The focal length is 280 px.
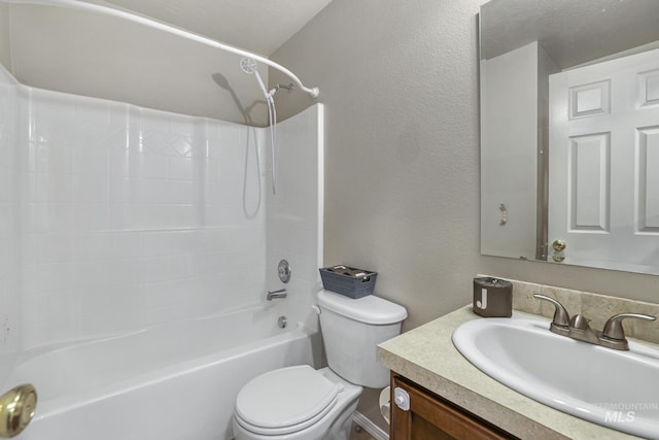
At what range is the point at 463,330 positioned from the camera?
2.56ft

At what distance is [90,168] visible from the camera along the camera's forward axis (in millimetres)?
1669

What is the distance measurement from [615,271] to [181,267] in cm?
218

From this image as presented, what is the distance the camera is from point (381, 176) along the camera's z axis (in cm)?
141

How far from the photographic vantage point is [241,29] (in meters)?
1.98

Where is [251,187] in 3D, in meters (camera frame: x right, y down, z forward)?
(-0.63, -0.27, 2.28)

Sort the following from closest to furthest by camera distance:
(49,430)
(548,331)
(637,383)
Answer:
(637,383)
(548,331)
(49,430)

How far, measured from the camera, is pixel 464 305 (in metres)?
1.09

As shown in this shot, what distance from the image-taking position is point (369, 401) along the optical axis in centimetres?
148

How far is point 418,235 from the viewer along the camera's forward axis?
125 centimetres

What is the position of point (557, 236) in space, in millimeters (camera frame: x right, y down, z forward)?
(720, 52, 892)

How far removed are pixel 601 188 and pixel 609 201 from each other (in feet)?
0.14

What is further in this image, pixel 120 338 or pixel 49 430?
pixel 120 338

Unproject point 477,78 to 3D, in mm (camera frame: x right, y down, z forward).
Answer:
(549, -524, 1049)

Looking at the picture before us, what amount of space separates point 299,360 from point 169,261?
3.61 ft

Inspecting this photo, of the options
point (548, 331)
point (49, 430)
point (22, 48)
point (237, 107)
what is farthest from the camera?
point (237, 107)

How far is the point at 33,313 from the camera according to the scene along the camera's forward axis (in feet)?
4.99

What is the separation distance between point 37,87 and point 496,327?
251 centimetres

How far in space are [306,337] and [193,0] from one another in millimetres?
2123

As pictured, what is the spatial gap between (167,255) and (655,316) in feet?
7.42

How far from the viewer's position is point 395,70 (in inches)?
52.1

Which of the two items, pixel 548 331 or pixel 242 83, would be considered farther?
pixel 242 83

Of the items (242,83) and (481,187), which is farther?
(242,83)
